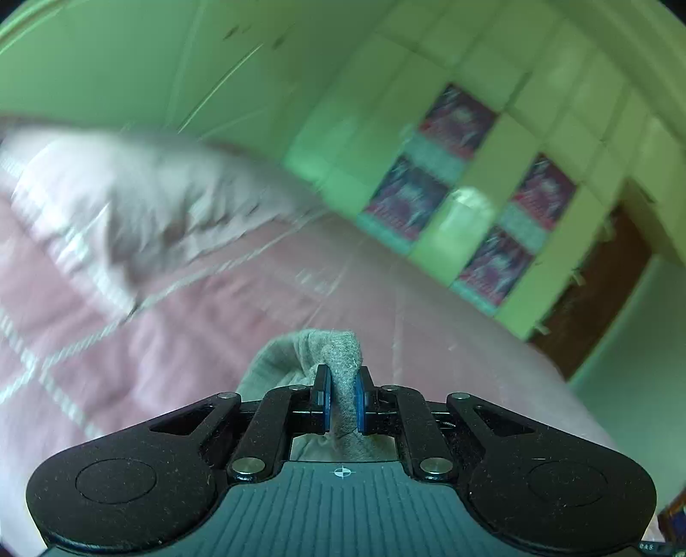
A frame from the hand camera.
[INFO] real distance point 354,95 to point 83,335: 2.00 m
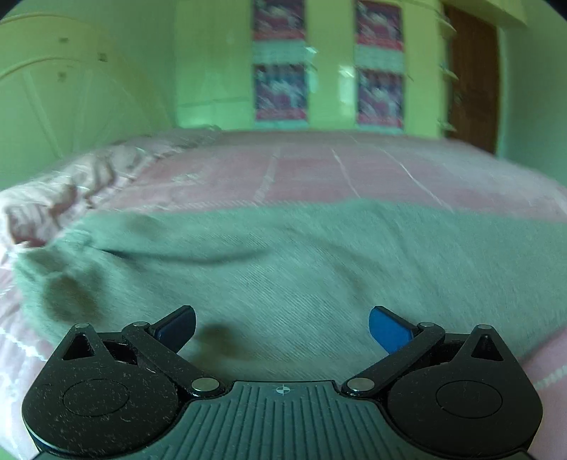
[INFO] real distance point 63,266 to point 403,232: 0.31 m
